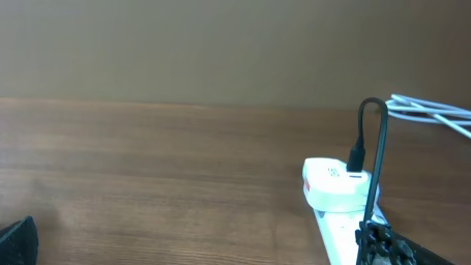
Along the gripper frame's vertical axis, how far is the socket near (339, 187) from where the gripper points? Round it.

It's 0.13 meters down in the gripper's frame.

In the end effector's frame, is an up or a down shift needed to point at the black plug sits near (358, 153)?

You'd move down.

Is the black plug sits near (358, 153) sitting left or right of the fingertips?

Going by the photo, right.

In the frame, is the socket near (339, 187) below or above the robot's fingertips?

In the frame, the socket near (339, 187) is above the robot's fingertips.

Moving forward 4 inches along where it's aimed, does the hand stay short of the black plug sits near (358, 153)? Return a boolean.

True

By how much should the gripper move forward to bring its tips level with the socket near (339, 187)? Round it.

0.20 meters forward.

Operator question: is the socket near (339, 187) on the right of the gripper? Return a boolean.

True

